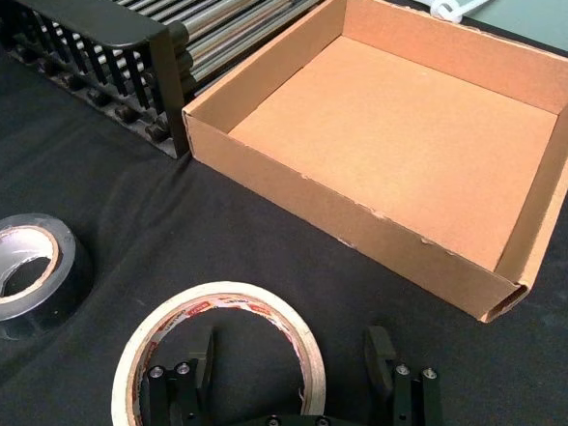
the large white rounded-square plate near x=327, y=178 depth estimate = Not visible
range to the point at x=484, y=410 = 16.3 centimetres
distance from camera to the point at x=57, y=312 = 17.7 centimetres
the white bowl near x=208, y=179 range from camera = Not in the image
